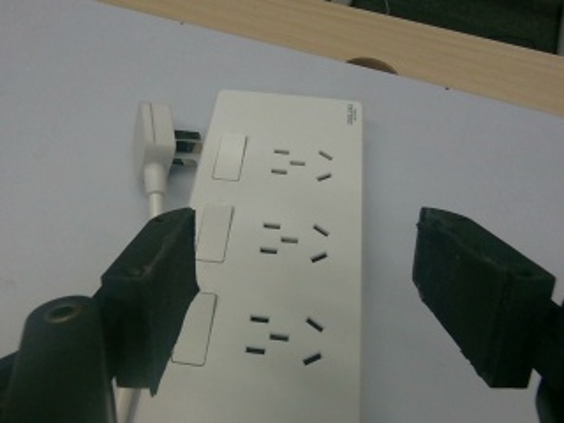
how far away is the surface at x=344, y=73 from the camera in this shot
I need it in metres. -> 0.268 m
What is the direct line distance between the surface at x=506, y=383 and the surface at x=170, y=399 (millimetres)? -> 118 mm
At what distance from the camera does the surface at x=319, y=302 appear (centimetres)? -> 16.6 cm
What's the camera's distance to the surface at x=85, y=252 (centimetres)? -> 20.0 cm
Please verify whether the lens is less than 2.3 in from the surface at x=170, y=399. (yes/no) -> no
